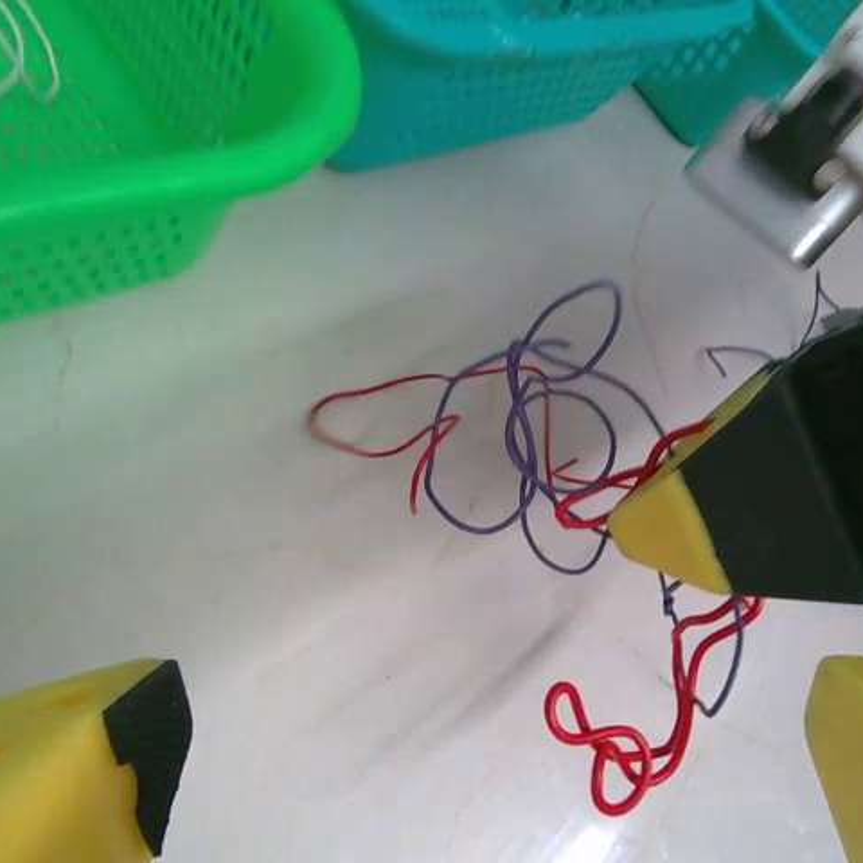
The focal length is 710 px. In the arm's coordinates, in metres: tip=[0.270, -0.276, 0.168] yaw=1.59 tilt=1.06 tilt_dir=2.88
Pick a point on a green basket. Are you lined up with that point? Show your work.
Green basket: pixel (193, 106)
Where the gripper would land if lowered vertically: (271, 782)
Error right in the picture ~ -0.073 m
Error up in the picture ~ 0.223 m
Picture right, in the arm's axes = (cos(yaw), sin(yaw)) = (cos(1.59), sin(1.59)) = (-0.019, 1.000)
Picture up, in the arm's axes = (-sin(yaw), cos(yaw)) = (-1.000, -0.019)
Move = error right * picture right + error up * picture up = -0.073 * (-0.019, 1.000) + 0.223 * (-1.000, -0.019) = (-0.222, -0.077) m
Target = tip + move = (0.270, -0.276) + (-0.222, -0.077) = (0.048, -0.353) m
Length of the move = sqrt((-0.222)**2 + (-0.077)**2) = 0.235 m
Lined up (within 0.02 m)? 0.235 >= 0.02, so no
